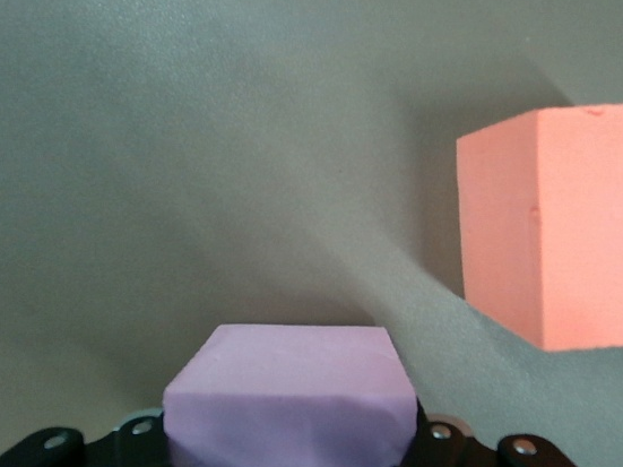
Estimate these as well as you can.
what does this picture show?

a lavender block between black gripper parts, with a coral pink block nearby on a grey-green surface.

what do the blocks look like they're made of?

foam, by the look of it

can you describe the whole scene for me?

two blocks sit on a plain grey-green surface, a lavender one at the bottom and a coral pink one at the right edge. the lavender block is between black gripper parts with metal screws at the bottom of the view. soft shadows fall across the surface behind both blocks.

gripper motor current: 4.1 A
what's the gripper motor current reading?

4.1 A

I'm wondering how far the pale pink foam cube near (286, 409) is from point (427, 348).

It's about 8.3 centimetres.

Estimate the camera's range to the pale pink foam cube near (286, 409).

The camera is 10.4 centimetres from the pale pink foam cube near (286, 409).

